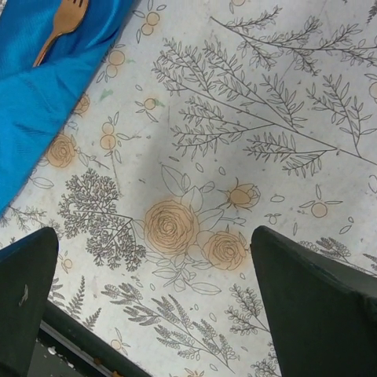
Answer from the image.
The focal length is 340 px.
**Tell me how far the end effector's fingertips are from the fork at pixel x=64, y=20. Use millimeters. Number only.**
182

